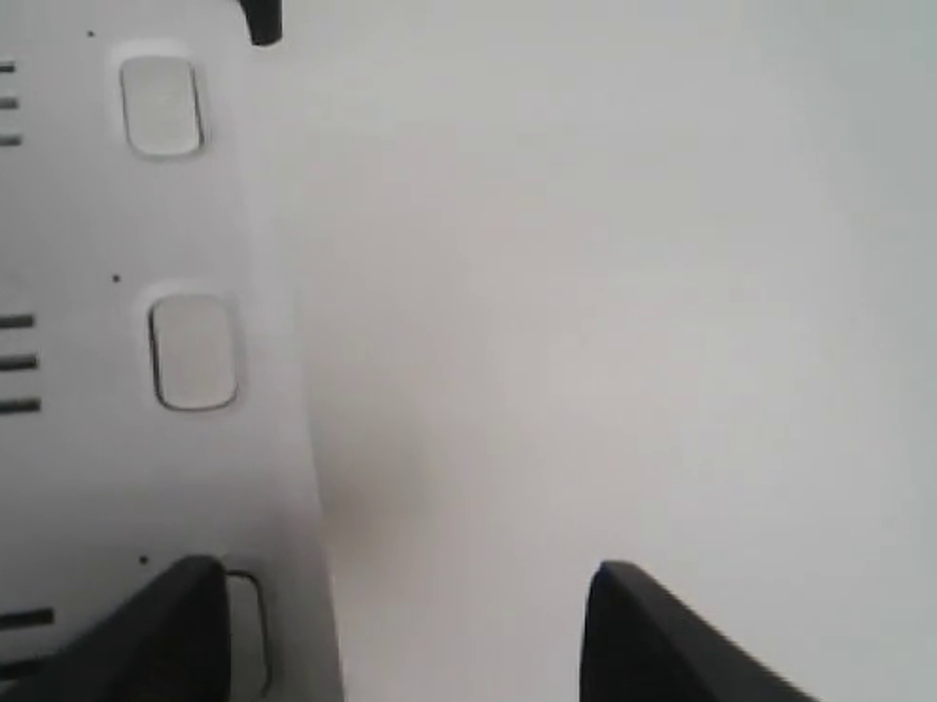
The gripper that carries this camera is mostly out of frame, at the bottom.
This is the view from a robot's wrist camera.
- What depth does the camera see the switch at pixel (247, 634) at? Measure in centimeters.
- 12.5 cm.
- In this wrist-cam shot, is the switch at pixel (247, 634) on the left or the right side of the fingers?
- Left.
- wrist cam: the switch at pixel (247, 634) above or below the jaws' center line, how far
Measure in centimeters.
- Up 0.2 cm.
